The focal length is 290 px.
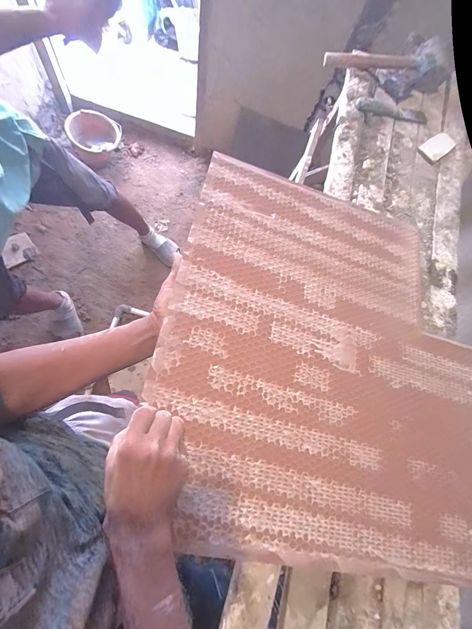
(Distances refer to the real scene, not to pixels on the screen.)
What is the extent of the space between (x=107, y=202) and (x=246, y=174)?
0.722 metres

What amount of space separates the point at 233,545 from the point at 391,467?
0.258 m

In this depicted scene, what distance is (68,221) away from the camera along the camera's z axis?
1.551 metres

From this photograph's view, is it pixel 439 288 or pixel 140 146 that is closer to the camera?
pixel 439 288

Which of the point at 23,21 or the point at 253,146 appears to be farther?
the point at 253,146

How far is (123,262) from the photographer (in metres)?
1.472

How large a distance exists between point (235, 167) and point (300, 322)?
305 millimetres

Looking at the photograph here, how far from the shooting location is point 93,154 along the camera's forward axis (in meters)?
1.550

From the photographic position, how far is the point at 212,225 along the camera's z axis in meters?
0.486

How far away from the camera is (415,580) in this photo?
0.405 m

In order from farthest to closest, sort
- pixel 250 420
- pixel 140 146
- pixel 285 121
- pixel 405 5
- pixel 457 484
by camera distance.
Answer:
pixel 140 146 → pixel 285 121 → pixel 405 5 → pixel 457 484 → pixel 250 420

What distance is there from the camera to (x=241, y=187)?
1.720ft

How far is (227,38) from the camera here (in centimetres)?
124.9

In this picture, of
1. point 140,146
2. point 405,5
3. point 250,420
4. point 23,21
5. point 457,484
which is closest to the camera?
point 250,420

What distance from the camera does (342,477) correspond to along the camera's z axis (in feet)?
1.377

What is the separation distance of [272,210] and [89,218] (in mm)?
796

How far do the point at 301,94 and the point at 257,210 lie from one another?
3.908ft

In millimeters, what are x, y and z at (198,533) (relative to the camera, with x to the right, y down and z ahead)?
(-45, 264, 353)

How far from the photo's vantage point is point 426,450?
0.468 metres

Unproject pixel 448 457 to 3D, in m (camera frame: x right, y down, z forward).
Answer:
(0.342, 0.231, 0.473)

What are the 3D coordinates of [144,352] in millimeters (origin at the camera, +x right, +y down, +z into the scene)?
(-135, 56, 432)

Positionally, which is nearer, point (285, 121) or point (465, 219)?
point (465, 219)

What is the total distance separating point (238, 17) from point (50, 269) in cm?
136.8
